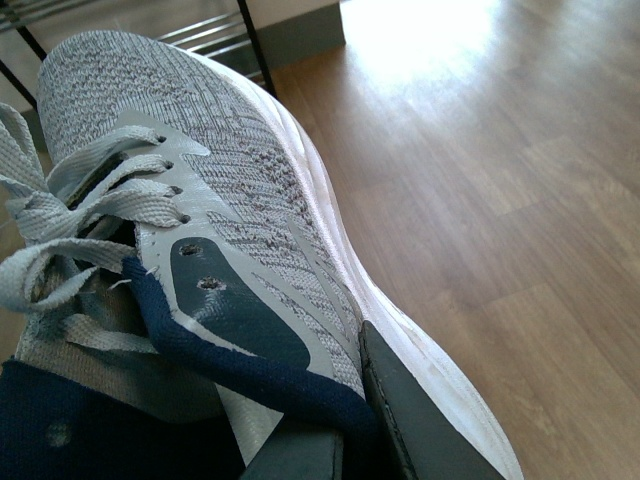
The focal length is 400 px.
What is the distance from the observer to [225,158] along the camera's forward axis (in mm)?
118

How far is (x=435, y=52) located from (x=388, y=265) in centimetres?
71.6

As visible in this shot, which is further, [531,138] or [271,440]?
[531,138]

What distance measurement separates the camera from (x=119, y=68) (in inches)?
5.70

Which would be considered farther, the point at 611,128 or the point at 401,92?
the point at 401,92

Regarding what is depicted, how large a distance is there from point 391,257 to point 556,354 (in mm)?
284

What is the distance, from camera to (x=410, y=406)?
6.8cm

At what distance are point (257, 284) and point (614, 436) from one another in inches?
24.07

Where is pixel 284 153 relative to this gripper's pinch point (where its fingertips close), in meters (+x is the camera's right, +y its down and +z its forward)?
(-0.020, -0.053, 0.033)

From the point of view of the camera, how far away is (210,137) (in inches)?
4.90

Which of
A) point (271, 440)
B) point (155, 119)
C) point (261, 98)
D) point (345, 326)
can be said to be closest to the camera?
point (271, 440)

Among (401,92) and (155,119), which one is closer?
(155,119)

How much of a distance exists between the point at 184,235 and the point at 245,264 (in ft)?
0.051

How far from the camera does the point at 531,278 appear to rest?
630 mm

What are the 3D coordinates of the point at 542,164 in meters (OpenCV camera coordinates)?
(0.428, -0.155, 0.762)

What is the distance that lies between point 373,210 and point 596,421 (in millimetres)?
463

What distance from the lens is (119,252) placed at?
0.294 feet

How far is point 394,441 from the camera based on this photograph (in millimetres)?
65

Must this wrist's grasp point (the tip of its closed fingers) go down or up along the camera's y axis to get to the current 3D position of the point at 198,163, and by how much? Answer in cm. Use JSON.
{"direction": "up", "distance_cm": 4.6}

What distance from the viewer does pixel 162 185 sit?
3.92 inches

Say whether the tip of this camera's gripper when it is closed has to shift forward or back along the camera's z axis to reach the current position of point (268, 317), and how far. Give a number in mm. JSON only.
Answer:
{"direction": "back", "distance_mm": 28}

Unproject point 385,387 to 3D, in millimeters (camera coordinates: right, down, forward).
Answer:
(12, 26, 72)

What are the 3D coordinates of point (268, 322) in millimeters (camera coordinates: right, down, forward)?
(-9, 14, 71)

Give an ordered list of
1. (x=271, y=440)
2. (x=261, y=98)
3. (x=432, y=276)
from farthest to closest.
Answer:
(x=432, y=276), (x=261, y=98), (x=271, y=440)

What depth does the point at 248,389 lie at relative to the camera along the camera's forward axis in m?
0.063

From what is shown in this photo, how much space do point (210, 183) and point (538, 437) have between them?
1.880 ft

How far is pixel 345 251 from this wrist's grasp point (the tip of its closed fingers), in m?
0.040
